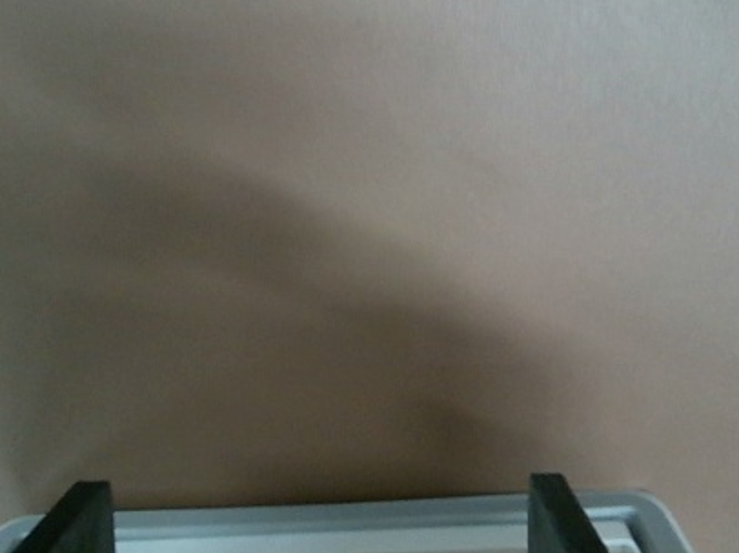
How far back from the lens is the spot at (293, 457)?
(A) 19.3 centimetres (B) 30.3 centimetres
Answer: (B) 30.3 centimetres
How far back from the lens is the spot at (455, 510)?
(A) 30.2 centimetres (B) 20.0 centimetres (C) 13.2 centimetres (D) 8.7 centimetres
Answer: (A) 30.2 centimetres
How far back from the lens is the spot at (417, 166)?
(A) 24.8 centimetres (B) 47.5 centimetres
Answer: (A) 24.8 centimetres
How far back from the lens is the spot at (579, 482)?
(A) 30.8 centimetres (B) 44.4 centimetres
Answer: (A) 30.8 centimetres
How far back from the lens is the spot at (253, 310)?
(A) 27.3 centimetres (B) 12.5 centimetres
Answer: (A) 27.3 centimetres
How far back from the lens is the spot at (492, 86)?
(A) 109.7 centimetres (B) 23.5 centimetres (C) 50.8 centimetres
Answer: (B) 23.5 centimetres
